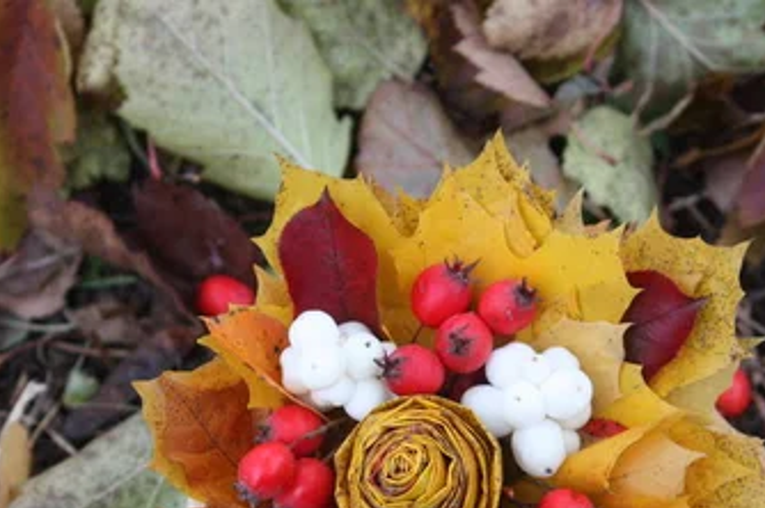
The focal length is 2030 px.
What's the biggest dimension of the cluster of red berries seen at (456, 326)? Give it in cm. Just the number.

3.7

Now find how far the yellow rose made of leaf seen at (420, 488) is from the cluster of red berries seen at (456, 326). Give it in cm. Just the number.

4.1

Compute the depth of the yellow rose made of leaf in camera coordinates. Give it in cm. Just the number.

41.8

